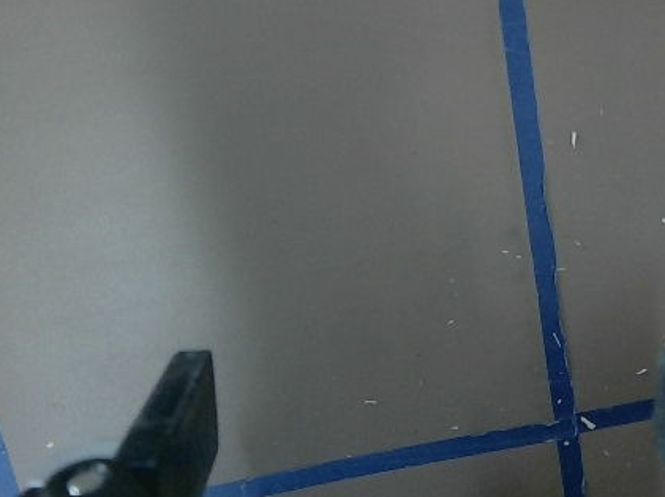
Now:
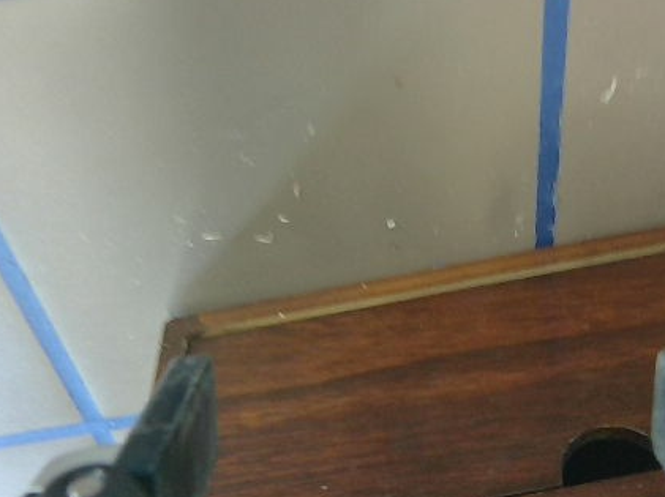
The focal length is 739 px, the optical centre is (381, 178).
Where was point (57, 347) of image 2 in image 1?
out of view
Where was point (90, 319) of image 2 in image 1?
out of view
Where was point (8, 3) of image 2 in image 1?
out of view
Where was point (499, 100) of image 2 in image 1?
out of view
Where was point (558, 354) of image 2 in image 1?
out of view
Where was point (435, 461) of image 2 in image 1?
out of view
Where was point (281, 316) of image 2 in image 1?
out of view
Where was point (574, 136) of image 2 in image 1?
out of view
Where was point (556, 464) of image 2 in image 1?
out of view
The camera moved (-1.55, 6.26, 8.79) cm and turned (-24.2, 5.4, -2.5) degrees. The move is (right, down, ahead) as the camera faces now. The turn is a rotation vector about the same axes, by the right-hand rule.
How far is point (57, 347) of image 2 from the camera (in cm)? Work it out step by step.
Same point in image 1: out of view, so can't triangulate
Depth ~ 35.3 cm
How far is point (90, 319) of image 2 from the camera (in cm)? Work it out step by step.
Same point in image 1: out of view, so can't triangulate
Depth ~ 34.4 cm
